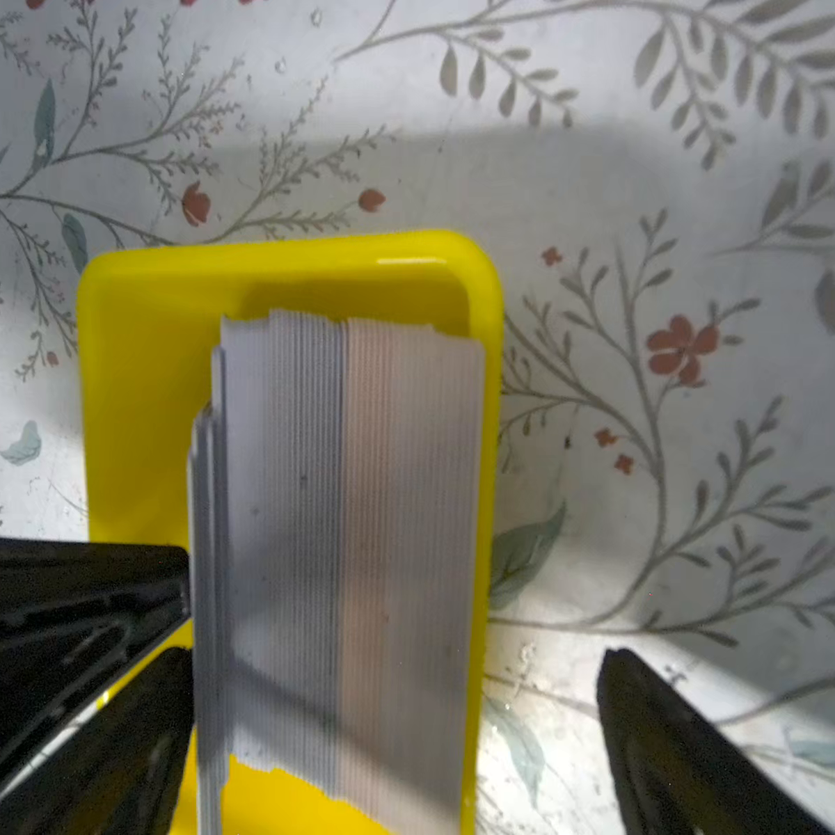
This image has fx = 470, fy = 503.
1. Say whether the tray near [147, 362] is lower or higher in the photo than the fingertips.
higher
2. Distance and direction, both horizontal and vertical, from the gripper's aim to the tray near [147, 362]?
left 0.058 metres and up 0.047 metres
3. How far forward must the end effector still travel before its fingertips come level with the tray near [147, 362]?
0.041 metres
